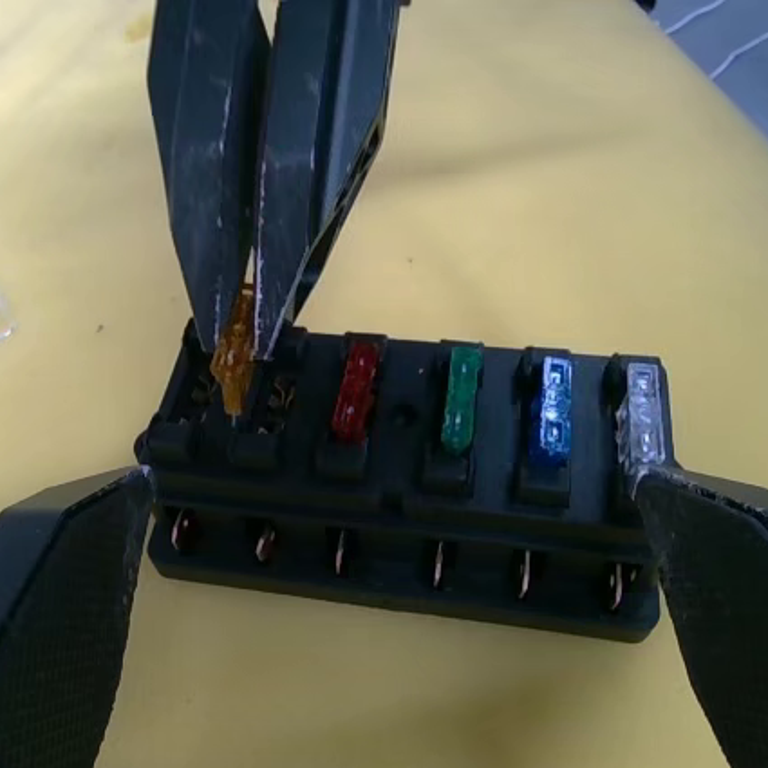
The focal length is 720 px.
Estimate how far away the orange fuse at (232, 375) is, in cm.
11.9
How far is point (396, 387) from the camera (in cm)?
12.7
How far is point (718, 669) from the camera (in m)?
0.080
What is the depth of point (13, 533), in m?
0.072
